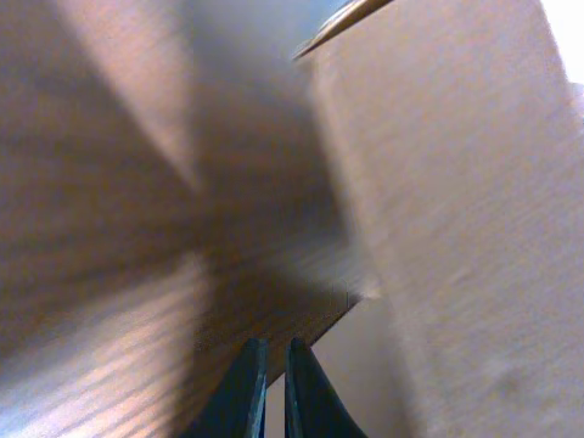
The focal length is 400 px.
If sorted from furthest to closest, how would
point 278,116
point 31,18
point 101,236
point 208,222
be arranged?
point 278,116
point 208,222
point 101,236
point 31,18

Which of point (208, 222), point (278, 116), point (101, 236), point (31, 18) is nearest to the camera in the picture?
point (31, 18)

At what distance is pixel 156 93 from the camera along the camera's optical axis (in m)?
0.098

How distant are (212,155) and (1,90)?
0.196 ft

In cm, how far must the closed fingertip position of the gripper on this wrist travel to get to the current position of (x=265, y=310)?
7.2

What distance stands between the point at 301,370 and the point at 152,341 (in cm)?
5.4

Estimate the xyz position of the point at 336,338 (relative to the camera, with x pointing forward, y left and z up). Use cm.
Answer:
(24.9, -2.8, -7.5)

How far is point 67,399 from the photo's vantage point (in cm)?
8.9

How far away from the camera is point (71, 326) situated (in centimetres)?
8.7

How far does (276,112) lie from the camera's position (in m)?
0.149

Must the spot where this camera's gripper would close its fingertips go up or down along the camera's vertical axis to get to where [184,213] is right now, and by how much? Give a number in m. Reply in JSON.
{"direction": "up", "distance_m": 0.036}

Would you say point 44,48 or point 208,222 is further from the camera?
point 208,222

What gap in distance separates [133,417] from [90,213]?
2.39 inches

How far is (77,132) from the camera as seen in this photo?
8.2 cm

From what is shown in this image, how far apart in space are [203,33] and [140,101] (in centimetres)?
3.0

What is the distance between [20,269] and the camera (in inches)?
2.96

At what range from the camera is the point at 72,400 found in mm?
90

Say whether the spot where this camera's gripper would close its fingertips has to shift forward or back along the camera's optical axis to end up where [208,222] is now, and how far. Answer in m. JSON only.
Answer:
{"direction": "forward", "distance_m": 0.029}

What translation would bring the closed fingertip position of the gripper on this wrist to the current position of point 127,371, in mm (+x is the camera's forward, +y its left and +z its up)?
(8, 39, -7)

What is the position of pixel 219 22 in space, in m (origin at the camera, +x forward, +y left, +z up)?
(0.114, 0.021, 0.057)

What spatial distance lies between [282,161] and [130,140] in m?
0.074

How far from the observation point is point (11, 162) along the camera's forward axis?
0.233 ft

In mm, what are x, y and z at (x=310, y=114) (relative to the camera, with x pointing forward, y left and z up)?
(174, -8, 46)

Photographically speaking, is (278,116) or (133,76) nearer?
(133,76)

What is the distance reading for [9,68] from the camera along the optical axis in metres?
0.068

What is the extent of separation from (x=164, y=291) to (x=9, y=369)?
4.2cm

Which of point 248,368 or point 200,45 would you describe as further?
point 200,45
